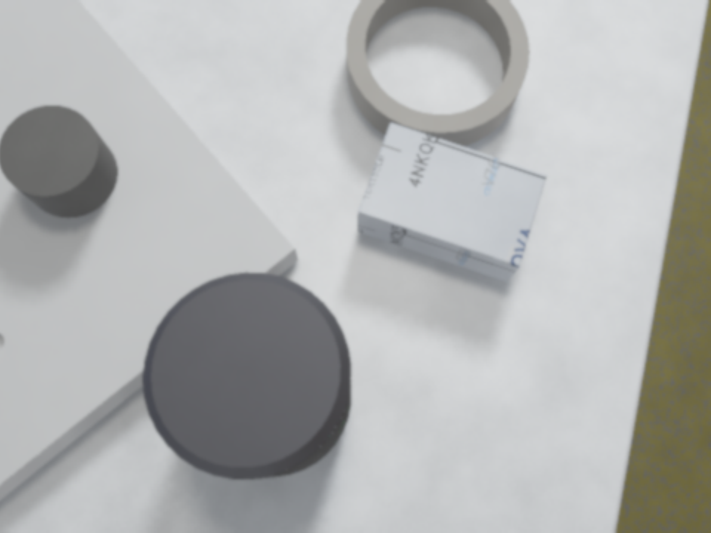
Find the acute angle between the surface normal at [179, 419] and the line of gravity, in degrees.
0°.
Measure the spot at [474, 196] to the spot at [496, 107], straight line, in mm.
53 millimetres.
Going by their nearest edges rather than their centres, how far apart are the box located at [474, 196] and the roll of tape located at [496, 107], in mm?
4 millimetres.
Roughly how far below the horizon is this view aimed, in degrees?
76°.
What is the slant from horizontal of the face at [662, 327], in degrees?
0°.
